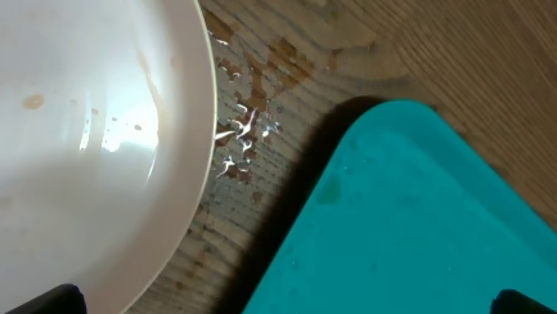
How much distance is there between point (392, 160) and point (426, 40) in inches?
2.90

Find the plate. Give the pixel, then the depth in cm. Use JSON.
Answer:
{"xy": [3, 120], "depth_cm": 14.9}

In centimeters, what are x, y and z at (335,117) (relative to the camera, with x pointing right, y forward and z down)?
(3.0, 21.7, -2.0)

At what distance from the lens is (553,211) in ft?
1.06

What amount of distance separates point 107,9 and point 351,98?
12.3 cm

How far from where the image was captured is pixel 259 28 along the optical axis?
0.19m

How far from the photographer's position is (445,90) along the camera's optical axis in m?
0.25

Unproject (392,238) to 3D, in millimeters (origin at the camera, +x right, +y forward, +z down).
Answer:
(66, 240, 47)

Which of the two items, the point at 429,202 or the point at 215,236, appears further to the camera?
the point at 429,202

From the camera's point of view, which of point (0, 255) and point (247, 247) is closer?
point (0, 255)

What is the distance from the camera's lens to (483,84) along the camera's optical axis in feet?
0.88

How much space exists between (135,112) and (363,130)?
0.369 ft

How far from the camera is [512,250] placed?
0.30 meters

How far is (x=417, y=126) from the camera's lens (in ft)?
0.75

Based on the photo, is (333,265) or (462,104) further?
(462,104)

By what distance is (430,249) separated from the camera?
0.26 meters

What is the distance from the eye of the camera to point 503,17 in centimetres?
27.1

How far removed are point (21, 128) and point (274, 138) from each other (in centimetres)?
10.4
